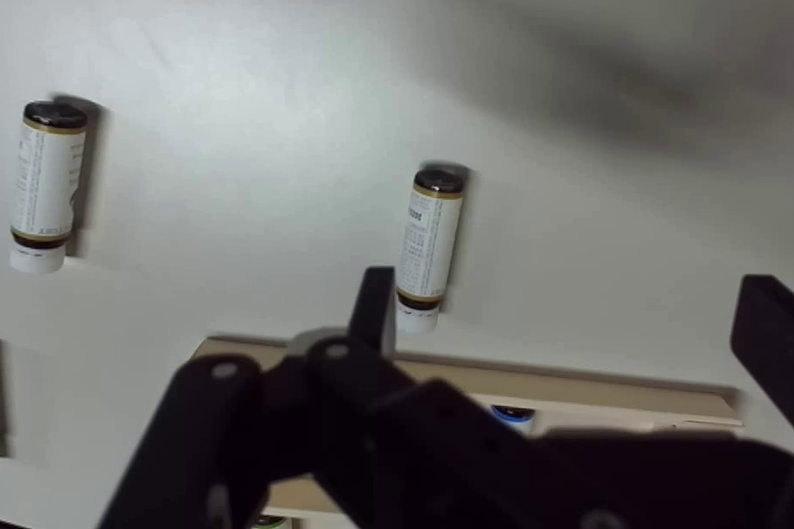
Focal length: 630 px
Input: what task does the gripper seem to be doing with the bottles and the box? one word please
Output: packing
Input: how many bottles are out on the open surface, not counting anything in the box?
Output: there are two bottles out on the surface.
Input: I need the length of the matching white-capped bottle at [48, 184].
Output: around 8.0 cm
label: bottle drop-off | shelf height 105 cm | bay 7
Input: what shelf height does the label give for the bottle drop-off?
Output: the label gives a shelf height of 105 cm.
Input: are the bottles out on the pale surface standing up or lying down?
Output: lying down
